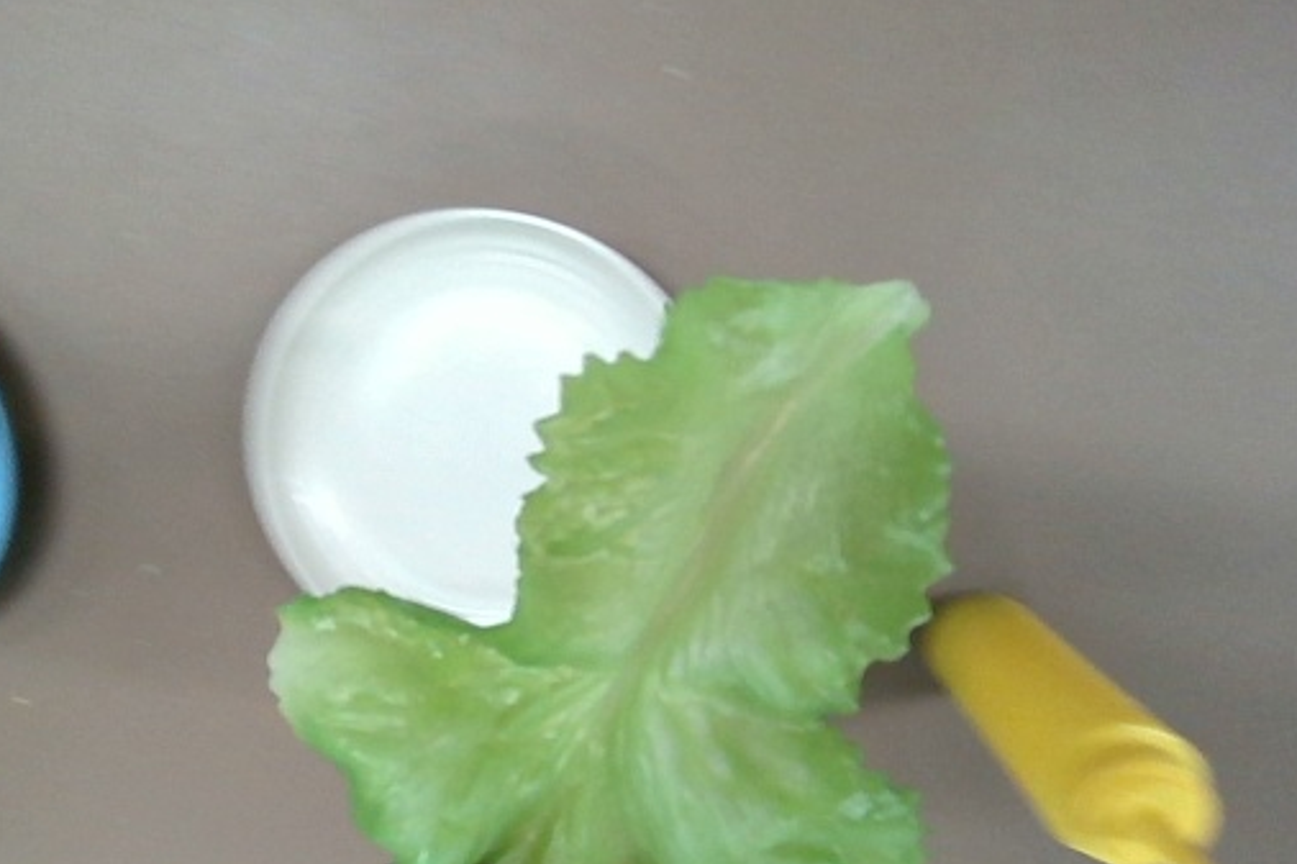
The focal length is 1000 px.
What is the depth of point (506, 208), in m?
0.407
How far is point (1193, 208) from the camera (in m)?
0.377
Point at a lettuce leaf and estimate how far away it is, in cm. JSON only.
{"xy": [695, 680], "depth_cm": 14.9}
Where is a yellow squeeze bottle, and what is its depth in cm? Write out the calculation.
Location: (1077, 752)
Endpoints: (1037, 812), (1181, 733)
Size in the image = sqrt((1181 - 1037)^2 + (812 - 733)^2) = 164 px
True size: about 4.8 cm
Distance from the camera = focal length * true size / size in the image = 1000 * 4.8 / 164 = 29.3 cm
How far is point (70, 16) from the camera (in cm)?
40.6
